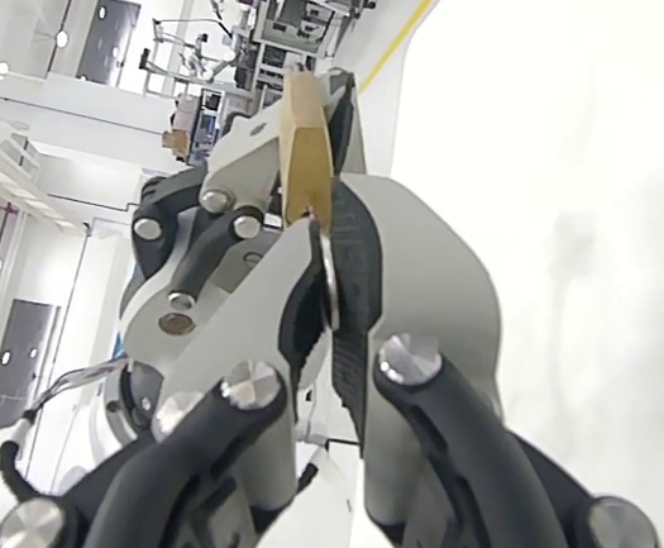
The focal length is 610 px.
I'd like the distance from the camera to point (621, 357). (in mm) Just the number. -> 270
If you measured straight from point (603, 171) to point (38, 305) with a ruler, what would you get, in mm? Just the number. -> 6645
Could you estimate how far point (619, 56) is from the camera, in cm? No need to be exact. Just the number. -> 30
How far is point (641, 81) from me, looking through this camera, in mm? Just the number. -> 277
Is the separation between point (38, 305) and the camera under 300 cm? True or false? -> False
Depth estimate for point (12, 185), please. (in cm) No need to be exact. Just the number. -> 567
